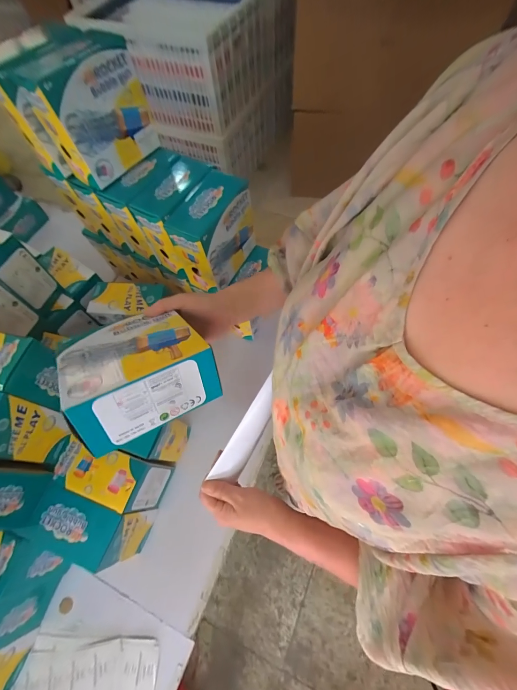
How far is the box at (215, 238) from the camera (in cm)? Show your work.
Endpoints: (211, 170), (211, 292)
True size ≈ 24.4 cm
Size in the image = 292 - 170 = 122 px
Focal length ≈ 290 px
Depth = focal length * true size / size in the image = 290 * 24.4 / 122 = 58.0 cm
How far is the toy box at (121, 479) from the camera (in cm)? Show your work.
Endpoints: (56, 463), (162, 495)
True size ≈ 20.6 cm
Size in the image = sqrt((162 - 56)^2 + (495 - 463)^2) = 111 px
Depth = focal length * true size / size in the image = 290 * 20.6 / 111 = 53.8 cm
